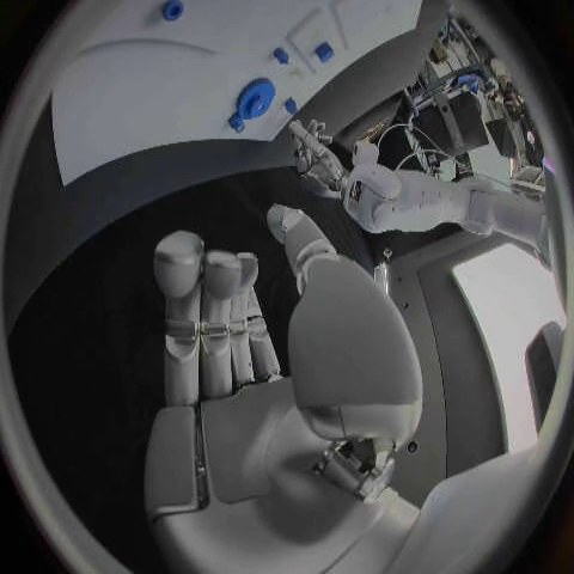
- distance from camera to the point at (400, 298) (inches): 85.7
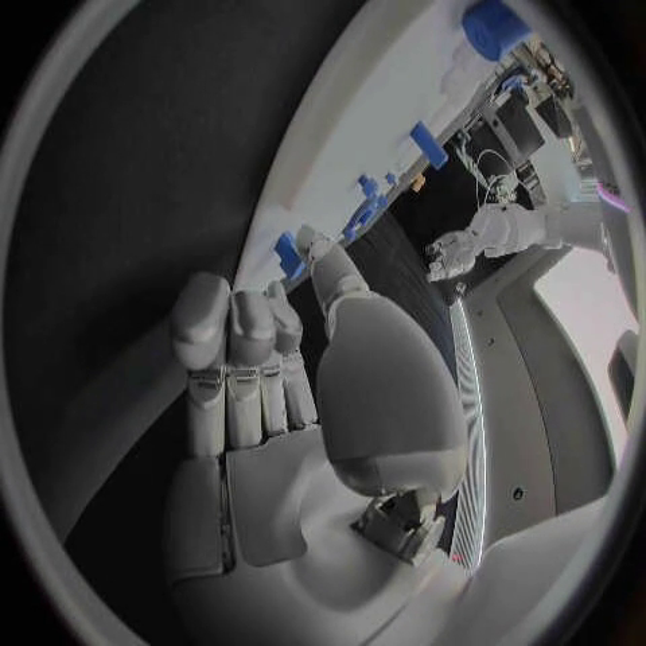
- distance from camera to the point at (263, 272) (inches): 6.5
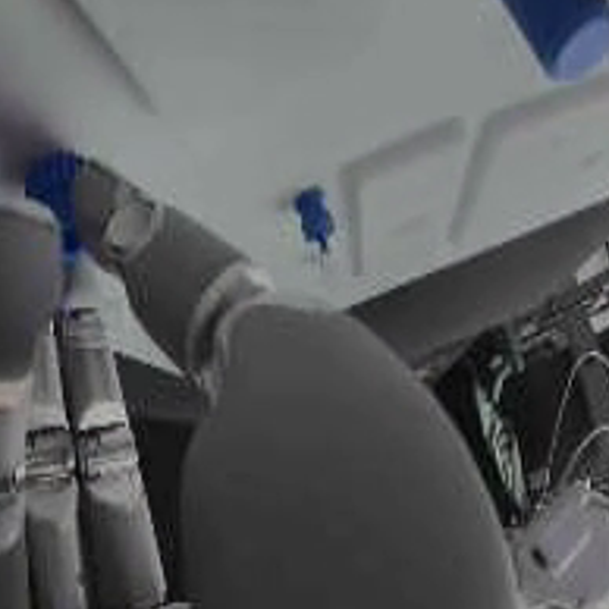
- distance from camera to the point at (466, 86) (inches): 6.0
